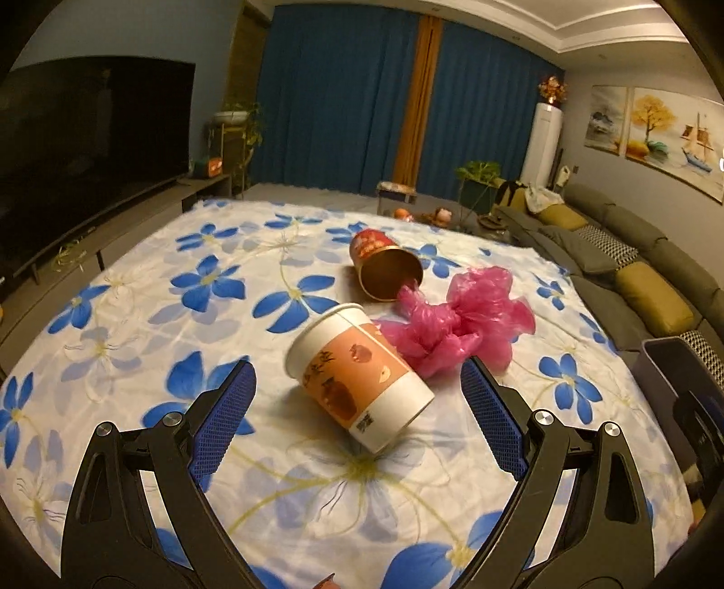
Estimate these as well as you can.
Prompt: Of the two, the spot at [556, 308] and the spot at [407, 79], which one is farther back?
Response: the spot at [407, 79]

Prompt: closest to cam between the spot at [364, 273] and the spot at [335, 191]?
Response: the spot at [364, 273]

Prompt: What distance separates the spot at [268, 337] from the camera?
Response: 9.1 inches

Prompt: Work out which of the spot at [367, 138] and the spot at [129, 227] is closer to the camera.
Response: the spot at [129, 227]

